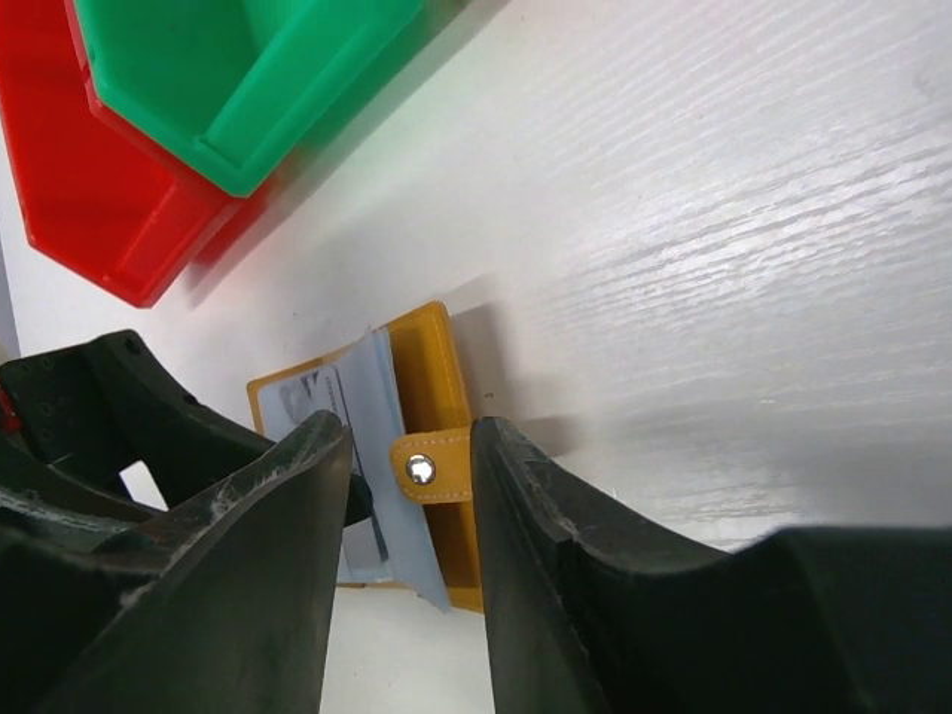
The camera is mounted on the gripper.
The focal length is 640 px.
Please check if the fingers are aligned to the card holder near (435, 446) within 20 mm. No
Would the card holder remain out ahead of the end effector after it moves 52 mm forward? No
